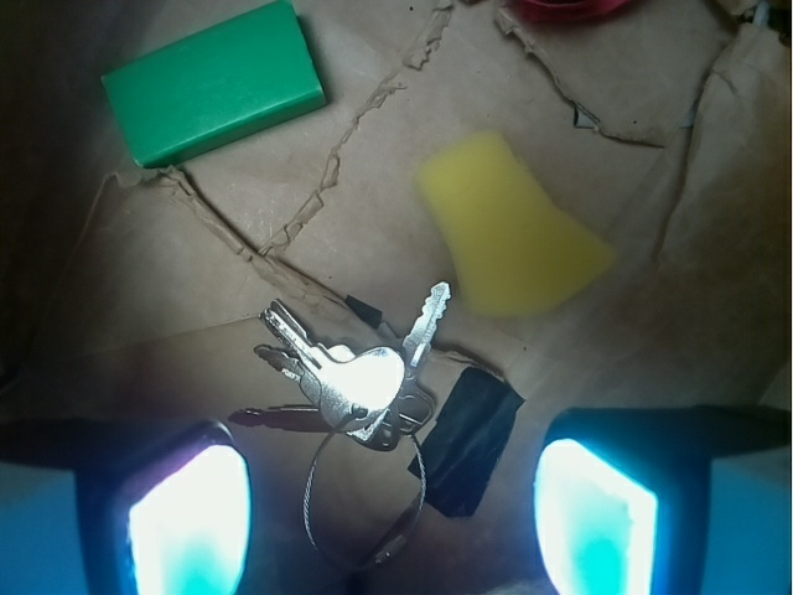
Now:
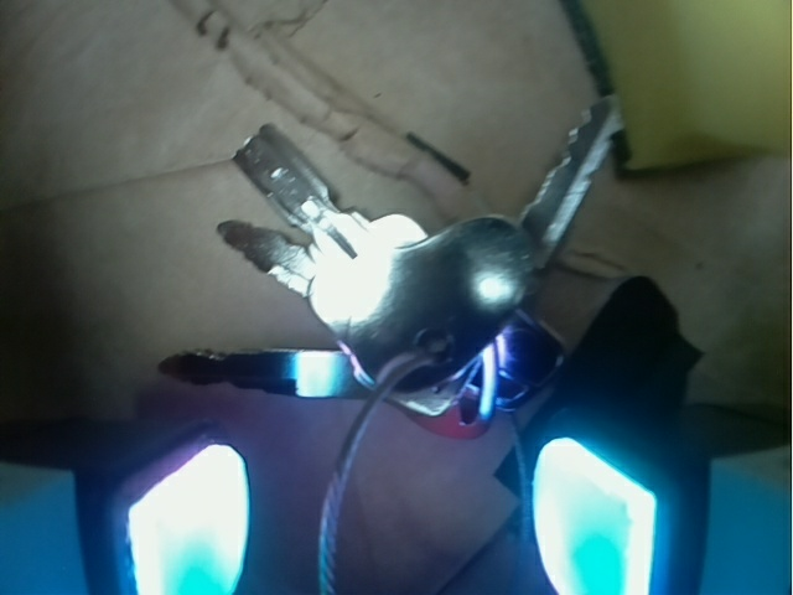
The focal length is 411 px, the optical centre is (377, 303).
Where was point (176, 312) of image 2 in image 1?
[235, 391]
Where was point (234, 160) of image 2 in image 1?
[259, 318]
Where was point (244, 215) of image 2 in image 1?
[266, 342]
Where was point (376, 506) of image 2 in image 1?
[345, 486]
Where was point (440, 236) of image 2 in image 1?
[360, 358]
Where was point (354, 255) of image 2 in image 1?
[320, 367]
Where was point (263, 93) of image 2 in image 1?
[271, 284]
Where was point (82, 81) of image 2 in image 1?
[177, 277]
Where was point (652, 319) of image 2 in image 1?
[489, 384]
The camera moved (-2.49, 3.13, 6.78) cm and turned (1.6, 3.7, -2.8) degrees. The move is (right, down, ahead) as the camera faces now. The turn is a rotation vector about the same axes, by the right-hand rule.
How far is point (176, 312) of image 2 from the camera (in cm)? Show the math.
Match in image 1: (235, 391)
Lens distortion: small
With the camera's turn undone = (235, 391) rotated by (-1.6, -3.7, 2.8) degrees = (199, 398)
Disparity in y = 398 − 312 = 86 px
Pixels from centre = 398 − 303 = 95 px
Depth = (focal length × move down − pixels from centre × move ahead) ÷ disparity = (411 × 3.13 − 95 × 6.78) ÷ 86 = (1286.43 − 644.1) ÷ 86 = 642.33 ÷ 86 = 7.5 cm
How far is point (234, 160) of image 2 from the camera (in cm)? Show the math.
Match in image 1: (259, 318)
Lens distortion: small
With the camera's turn undone = (259, 318) rotated by (-1.6, -3.7, 2.8) degrees = (229, 323)
Disparity in y = 323 − 160 = 163 px
Pixels from centre = 323 − 303 = 20 px
Depth = (focal length × move down − pixels from centre × move ahead) ÷ disparity = (411 × 3.13 − 20 × 6.78) ÷ 163 = (1286.43 − 135.6) ÷ 163 = 1150.83 ÷ 163 = 7.1 cm
